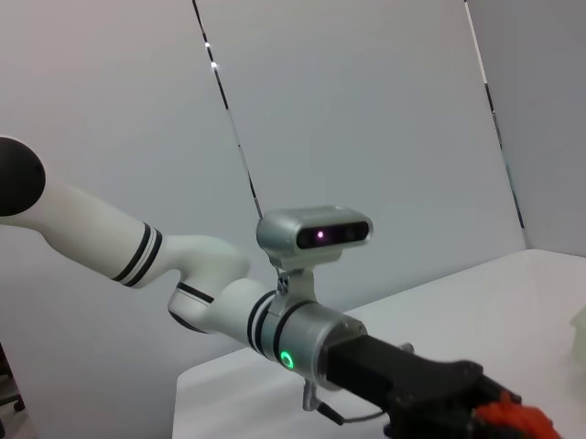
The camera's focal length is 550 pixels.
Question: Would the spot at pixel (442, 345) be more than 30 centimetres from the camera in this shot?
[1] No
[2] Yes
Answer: [2]

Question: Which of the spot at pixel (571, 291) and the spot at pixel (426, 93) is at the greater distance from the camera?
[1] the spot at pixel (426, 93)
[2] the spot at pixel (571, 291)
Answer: [1]

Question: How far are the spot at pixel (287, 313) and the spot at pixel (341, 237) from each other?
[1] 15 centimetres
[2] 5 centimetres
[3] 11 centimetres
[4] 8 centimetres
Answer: [4]

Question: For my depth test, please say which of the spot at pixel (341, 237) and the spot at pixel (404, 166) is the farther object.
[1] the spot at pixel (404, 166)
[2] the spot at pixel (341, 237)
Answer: [1]

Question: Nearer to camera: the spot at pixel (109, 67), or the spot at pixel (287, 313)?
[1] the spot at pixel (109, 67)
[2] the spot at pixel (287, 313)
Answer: [2]

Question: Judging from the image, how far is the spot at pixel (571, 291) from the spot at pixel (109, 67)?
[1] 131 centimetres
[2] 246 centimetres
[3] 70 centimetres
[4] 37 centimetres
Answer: [3]

